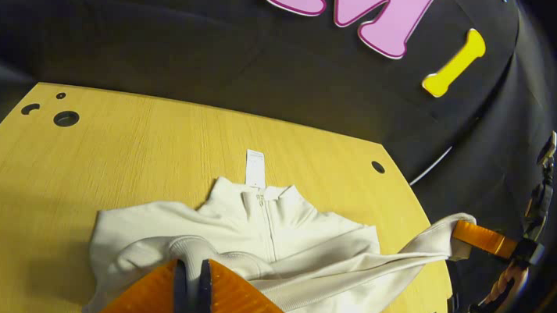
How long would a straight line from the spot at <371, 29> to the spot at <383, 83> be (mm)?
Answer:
About 189 millimetres
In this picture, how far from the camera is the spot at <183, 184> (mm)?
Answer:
About 392 millimetres
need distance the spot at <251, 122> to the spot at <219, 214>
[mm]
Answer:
About 319 millimetres
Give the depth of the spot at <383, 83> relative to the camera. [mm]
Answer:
About 558 millimetres
